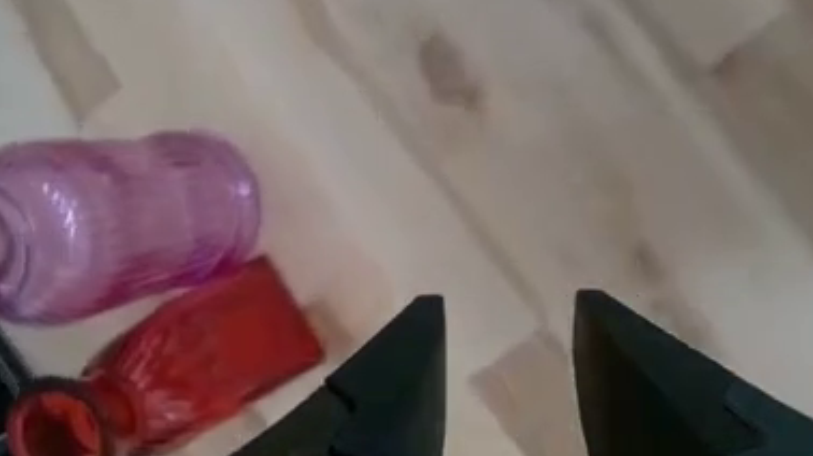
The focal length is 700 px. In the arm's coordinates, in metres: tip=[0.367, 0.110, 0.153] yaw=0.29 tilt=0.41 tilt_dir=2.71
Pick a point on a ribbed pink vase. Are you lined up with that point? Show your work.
Ribbed pink vase: at (82, 224)
Going straight down, the gripper lands at: (605, 218)
Error right in the image ≈ -0.146 m
Error up in the image ≈ 0.003 m
Image right, in the arm's axes = (cos(yaw), sin(yaw)) = (cos(0.29), sin(0.29)) = (0.958, 0.286)
Image up, in the arm's axes = (-sin(yaw), cos(yaw)) = (-0.286, 0.958)
Move = error right · image right + error up · image up = -0.146 · (0.958, 0.286) + 0.003 · (-0.286, 0.958) = (-0.141, -0.039) m
Goal = tip + move = (0.367, 0.110) + (-0.141, -0.039) = (0.226, 0.071) m
Distance to move = √((-0.141)² + (-0.039)²) = 0.146 m
Lined up (within 0.02 m)? 0.146 ≥ 0.02, so no
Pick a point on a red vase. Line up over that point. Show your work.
Red vase: at (226, 343)
Going straight down, the gripper lands at: (605, 218)
Error right in the image ≈ -0.127 m
Error up in the image ≈ -0.044 m
Image right, in the arm's axes = (cos(yaw), sin(yaw)) = (cos(0.29), sin(0.29)) = (0.958, 0.286)
Image up, in the arm's axes = (-sin(yaw), cos(yaw)) = (-0.286, 0.958)
Move = error right · image right + error up · image up = -0.127 · (0.958, 0.286) + (-0.044) · (-0.286, 0.958) = (-0.109, -0.078) m
Goal = tip + move = (0.367, 0.110) + (-0.109, -0.078) = (0.258, 0.032) m
Distance to move = √((-0.109)² + (-0.078)²) = 0.134 m
Lined up to begin with (within 0.02 m)? 0.134 ≥ 0.02, so no
